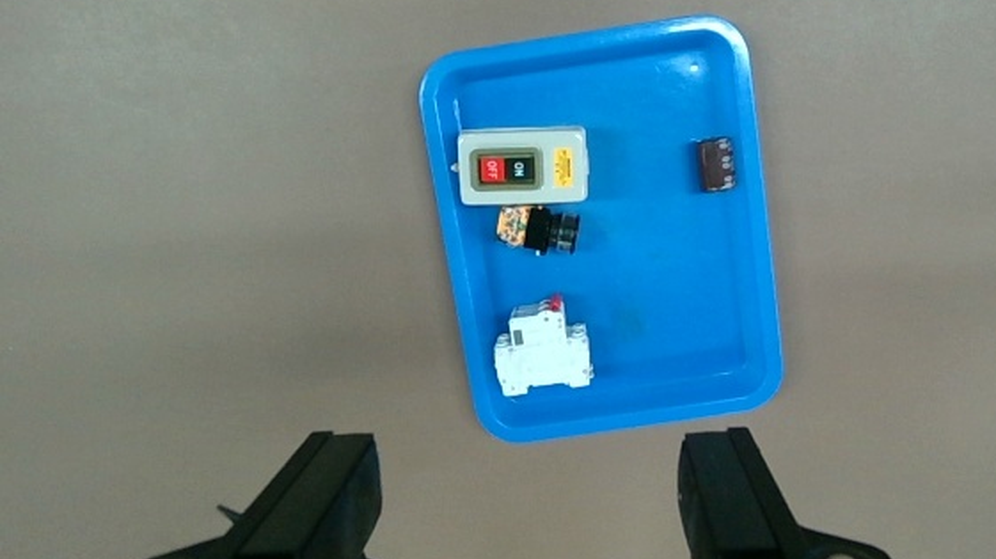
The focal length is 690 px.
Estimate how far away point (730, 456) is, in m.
0.185
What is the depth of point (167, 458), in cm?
62.9
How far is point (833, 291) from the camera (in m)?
0.604
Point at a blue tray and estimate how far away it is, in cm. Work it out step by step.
Location: (657, 306)
Edges: (578, 34), (634, 426)
Size in the image = √((634 − 578)² + (426 − 34)²) = 396 px
Actual size ≈ 33.5 cm
Distance = focal length × actual size ÷ size in the image = 690 × 33.5 ÷ 396 = 58.4 cm
